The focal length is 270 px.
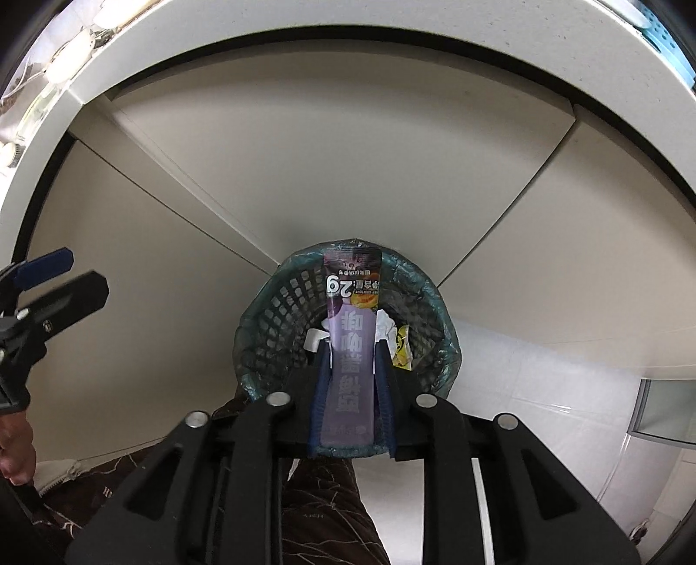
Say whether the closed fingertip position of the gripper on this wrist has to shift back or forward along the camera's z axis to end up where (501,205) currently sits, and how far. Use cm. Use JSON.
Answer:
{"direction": "forward", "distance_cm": 3.8}

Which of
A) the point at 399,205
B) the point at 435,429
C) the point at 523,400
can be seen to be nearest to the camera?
the point at 435,429

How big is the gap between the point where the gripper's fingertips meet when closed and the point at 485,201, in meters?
0.140

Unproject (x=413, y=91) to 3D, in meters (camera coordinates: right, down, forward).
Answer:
(0.029, -0.093, 0.104)

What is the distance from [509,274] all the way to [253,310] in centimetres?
32.5

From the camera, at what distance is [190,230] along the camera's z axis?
40.7 cm

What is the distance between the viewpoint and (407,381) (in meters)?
0.089

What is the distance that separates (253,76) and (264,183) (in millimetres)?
159

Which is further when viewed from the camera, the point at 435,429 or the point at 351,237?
the point at 351,237

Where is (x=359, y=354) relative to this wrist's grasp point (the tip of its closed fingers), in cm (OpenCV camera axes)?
(0.1, -0.3, -0.7)

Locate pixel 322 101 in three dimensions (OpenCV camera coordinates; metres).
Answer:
(-0.018, -0.106, 0.130)

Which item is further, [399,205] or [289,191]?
[289,191]

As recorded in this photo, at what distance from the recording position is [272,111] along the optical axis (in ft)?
0.483

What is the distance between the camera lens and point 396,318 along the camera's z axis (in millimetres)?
499

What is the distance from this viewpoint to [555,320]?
0.345 m

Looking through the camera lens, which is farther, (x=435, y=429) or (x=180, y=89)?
(x=180, y=89)

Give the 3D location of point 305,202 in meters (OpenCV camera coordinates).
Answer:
(-0.055, -0.092, 0.292)

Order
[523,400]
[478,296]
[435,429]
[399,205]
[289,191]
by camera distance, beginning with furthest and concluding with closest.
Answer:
[523,400] > [478,296] > [289,191] > [399,205] > [435,429]

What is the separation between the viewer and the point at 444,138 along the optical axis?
0.424ft

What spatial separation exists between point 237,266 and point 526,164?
1.977 feet

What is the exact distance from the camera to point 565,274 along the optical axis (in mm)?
207

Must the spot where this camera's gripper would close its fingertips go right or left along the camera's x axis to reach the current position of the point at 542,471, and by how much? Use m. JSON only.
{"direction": "right", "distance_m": 0.046}

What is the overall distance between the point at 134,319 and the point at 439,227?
18.19 inches

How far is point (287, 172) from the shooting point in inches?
9.15

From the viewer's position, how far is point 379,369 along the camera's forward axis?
0.332ft

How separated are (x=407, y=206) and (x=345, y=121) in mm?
101

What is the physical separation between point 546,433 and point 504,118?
1030 mm
